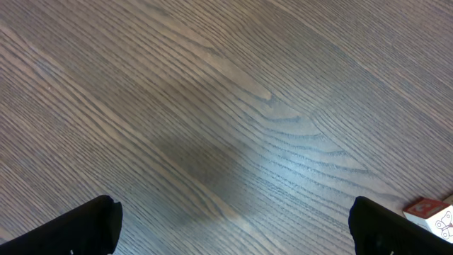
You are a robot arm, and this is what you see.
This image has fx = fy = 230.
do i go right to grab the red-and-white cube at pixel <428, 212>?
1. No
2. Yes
2.

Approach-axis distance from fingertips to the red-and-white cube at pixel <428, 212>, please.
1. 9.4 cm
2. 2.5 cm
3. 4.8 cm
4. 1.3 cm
1.

